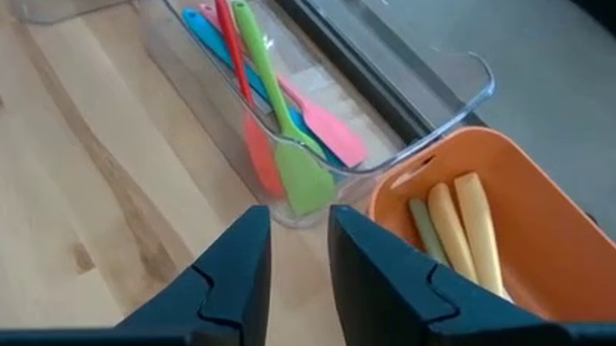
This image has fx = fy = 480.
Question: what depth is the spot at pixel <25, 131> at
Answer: approximately 32.5 cm

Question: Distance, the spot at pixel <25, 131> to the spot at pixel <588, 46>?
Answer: approximately 252.9 cm

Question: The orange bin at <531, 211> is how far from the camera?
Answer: approximately 36.5 cm

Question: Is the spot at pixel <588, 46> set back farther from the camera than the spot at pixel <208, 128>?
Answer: yes

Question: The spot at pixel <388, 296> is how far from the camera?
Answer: approximately 7.4 cm

